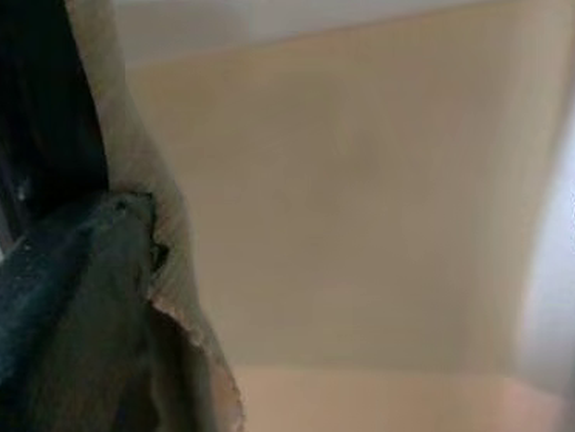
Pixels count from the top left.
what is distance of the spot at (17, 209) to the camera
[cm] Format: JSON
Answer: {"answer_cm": 9.5}
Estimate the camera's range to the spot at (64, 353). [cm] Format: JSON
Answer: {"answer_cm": 7.0}
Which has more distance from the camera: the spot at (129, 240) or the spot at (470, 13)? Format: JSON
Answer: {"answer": "spot at (470, 13)"}
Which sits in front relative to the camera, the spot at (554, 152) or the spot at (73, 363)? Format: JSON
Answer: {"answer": "spot at (73, 363)"}
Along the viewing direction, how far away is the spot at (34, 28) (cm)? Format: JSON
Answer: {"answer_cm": 8.1}
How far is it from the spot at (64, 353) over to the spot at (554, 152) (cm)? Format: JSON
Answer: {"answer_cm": 58.0}
